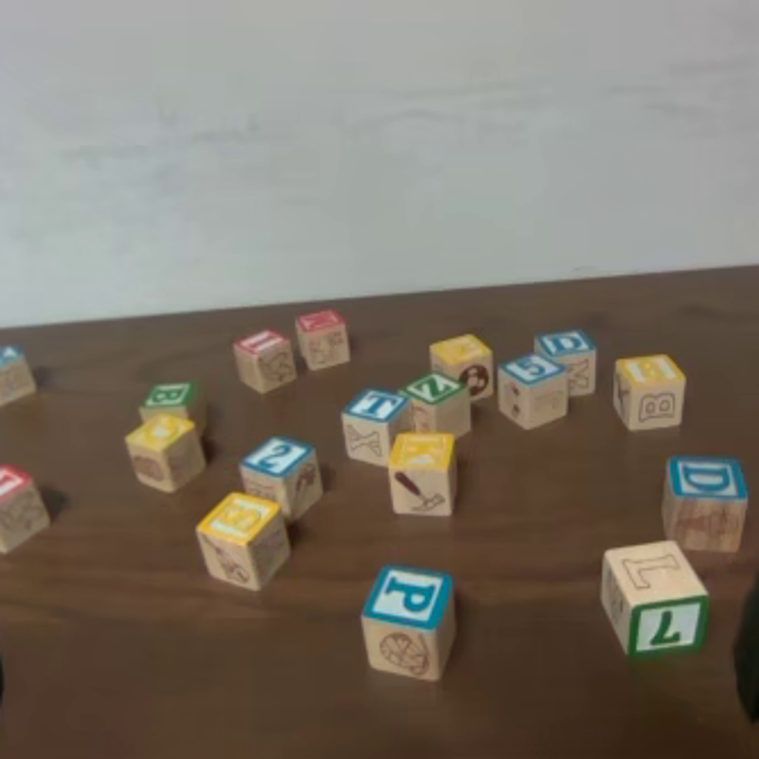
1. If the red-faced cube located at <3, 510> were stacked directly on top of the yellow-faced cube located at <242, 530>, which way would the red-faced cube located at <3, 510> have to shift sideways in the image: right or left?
right
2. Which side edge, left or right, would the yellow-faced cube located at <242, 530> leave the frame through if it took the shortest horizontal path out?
left
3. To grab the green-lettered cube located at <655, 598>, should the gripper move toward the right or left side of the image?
right
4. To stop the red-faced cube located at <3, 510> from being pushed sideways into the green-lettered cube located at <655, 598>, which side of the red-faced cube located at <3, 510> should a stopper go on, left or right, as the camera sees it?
right
